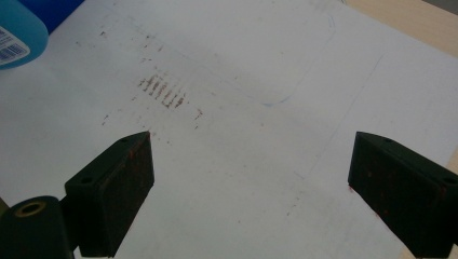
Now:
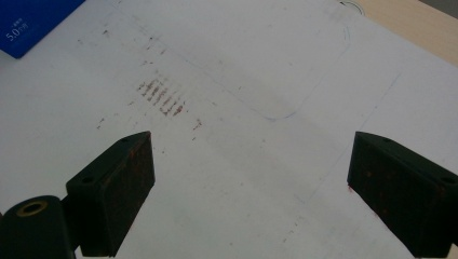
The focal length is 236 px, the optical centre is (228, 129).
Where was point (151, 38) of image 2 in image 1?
[148, 36]
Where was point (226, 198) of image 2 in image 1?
[231, 179]
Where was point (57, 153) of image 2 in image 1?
[65, 151]
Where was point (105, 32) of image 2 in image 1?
[102, 34]
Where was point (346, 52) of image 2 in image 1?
[332, 39]
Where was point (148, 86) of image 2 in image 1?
[148, 82]
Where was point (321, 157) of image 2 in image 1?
[316, 136]
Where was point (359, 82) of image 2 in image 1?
[345, 66]
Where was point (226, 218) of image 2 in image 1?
[232, 198]
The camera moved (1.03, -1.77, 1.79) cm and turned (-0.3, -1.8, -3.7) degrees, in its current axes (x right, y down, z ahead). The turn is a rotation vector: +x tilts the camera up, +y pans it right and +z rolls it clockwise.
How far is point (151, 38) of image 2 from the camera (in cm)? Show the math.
In image 1: (148, 36)
Lens distortion: small
Corrected for the turn = (148, 36) rotated by (0.3, 1.8, 3.7) degrees = (162, 31)
Parallax in x = 162 - 151 = 11 px
Pixels from centre = 162 - 228 = -66 px
Depth = (focal length * move right - pixels from centre * move ahead) / parallax = (236 * 1.03 - (-66) * 1.79) / 11 = (243.08 - (-118.14)) / 11 = 361.22 / 11 = 32.8 cm
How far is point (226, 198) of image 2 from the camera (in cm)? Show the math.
In image 1: (231, 179)
Lens distortion: small
Corrected for the turn = (231, 179) rotated by (0.3, 1.8, 3.7) degrees = (235, 178)
Parallax in y = 178 - 198 = -20 px
Pixels from centre = 178 - 129 = 49 px
Depth = (focal length * move down - pixels from centre * move ahead) / parallax = (236 * (-1.77) - 49 * 1.79) / (-20) = (-417.72 - 87.71) / (-20) = -505.43 / (-20) = 25.3 cm
